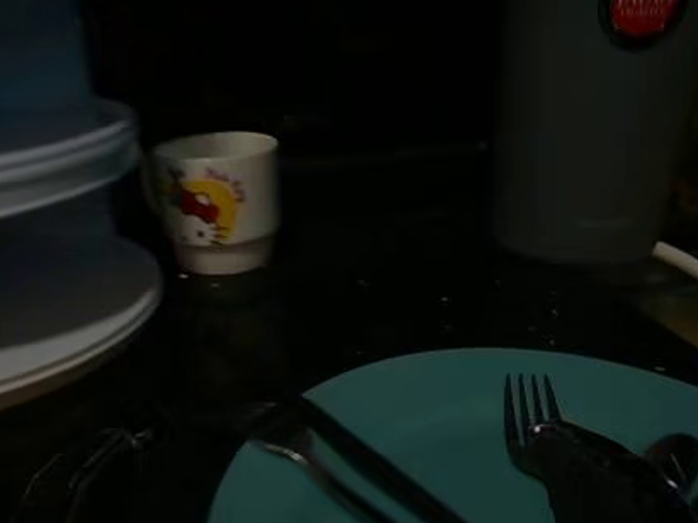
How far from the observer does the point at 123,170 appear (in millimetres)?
354

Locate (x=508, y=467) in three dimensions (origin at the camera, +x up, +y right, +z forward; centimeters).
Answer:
(-8.0, 6.2, 26.8)

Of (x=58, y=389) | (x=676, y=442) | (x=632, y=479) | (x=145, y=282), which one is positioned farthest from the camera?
(x=145, y=282)

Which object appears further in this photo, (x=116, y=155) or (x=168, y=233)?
(x=168, y=233)

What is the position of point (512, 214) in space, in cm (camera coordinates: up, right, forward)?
(3.0, 10.9, 48.0)

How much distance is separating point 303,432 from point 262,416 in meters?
0.02

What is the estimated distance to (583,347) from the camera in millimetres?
371

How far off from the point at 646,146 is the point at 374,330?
203 mm

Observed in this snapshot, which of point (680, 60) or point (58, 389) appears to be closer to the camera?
point (58, 389)

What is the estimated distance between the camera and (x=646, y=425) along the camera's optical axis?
0.29 meters

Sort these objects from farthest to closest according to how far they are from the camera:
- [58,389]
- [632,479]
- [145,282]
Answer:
[145,282]
[58,389]
[632,479]

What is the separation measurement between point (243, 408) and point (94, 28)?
274 millimetres

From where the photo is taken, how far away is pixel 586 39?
0.41 metres

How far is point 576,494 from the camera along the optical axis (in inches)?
3.76

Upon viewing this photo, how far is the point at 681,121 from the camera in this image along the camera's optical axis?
1.463 feet

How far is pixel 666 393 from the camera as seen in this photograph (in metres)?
0.30

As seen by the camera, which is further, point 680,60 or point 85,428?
point 680,60

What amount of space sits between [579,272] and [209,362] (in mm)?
250

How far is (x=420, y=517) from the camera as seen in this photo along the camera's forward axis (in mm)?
236

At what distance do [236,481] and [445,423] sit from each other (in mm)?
96

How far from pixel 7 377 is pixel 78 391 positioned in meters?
0.04

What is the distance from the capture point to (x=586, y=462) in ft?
0.31

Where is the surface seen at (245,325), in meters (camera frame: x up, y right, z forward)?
(-0.038, -0.061, 0.398)
